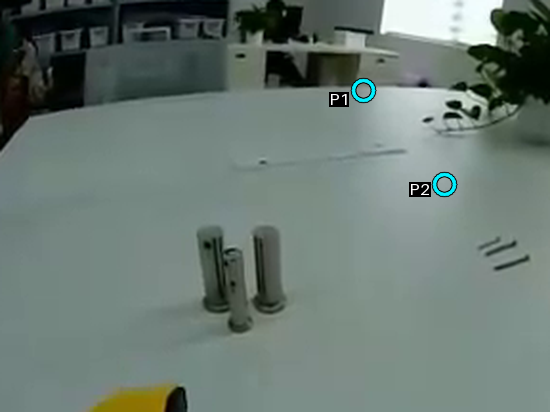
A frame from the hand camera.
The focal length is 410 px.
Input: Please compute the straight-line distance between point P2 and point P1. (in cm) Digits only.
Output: 76.7
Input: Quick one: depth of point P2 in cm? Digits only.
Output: 54.3
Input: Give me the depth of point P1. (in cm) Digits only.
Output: 123.1
